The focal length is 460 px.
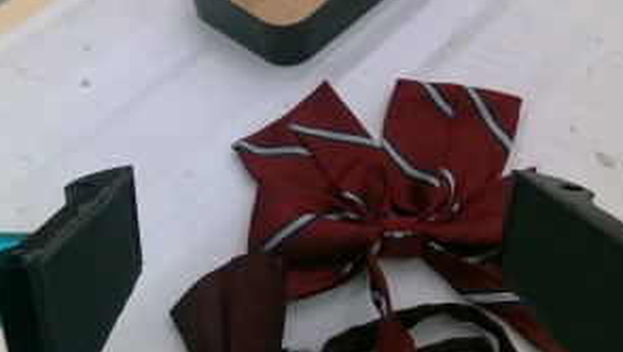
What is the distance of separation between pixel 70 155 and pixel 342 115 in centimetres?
14.9

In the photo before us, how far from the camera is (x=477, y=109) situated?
0.777 ft

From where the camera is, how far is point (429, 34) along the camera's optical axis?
0.280 metres

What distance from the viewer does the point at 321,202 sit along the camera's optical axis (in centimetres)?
20.5

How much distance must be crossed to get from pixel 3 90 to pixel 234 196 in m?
0.175

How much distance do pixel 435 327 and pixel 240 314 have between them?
7.8cm

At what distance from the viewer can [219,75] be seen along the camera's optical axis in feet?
0.886

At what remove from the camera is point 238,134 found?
24.5 centimetres

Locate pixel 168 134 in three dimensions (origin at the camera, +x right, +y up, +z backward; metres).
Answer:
(-0.079, 0.023, -0.247)

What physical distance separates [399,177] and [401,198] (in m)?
0.014

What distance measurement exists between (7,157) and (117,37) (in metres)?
0.105

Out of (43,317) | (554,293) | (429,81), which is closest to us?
(43,317)

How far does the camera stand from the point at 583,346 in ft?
0.260

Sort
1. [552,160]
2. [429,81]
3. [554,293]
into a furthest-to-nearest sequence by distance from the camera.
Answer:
[429,81] > [552,160] > [554,293]

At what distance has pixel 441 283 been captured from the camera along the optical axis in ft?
0.650

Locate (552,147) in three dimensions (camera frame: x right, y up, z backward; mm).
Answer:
(116, 14, -233)

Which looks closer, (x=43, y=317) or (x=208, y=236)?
(x=43, y=317)

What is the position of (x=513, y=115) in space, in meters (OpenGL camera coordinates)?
(0.100, 0.030, -0.236)

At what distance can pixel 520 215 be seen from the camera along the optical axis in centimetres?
9.8

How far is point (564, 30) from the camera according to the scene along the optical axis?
10.88 inches

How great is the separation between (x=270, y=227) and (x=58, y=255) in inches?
5.30

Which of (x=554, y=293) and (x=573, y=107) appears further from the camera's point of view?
(x=573, y=107)

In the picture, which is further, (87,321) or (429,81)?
(429,81)
